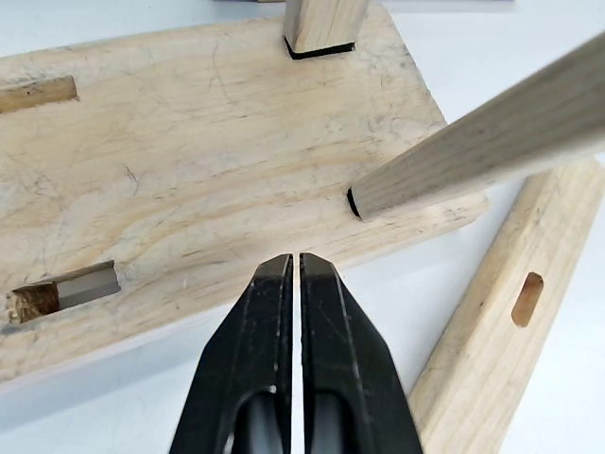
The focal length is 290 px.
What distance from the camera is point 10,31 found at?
0.504 ft

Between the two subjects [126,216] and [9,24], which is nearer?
[126,216]

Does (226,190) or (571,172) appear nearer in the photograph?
(226,190)

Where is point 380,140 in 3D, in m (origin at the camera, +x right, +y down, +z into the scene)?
(0.041, -0.052, 0.142)

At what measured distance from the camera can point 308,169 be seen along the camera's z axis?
0.133 meters

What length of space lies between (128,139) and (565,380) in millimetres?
248

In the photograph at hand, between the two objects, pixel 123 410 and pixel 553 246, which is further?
pixel 553 246

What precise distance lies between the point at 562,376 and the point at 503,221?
0.090m

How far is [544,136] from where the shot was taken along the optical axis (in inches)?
2.50

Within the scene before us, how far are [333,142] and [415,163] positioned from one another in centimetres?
5.3

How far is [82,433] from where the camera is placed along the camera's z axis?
0.374 ft

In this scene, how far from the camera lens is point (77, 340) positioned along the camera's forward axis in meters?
0.102

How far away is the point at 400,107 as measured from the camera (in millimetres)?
149

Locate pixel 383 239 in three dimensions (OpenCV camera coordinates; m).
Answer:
(0.039, -0.003, 0.131)

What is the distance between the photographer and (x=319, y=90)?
0.474ft

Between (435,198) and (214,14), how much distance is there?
18.1cm

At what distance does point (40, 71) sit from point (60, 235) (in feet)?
0.246

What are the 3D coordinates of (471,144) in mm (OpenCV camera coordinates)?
(46, -27, 77)

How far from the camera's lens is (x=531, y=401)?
0.478 ft

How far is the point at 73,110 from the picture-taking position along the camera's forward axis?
12.2cm

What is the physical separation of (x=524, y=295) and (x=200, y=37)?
0.214m
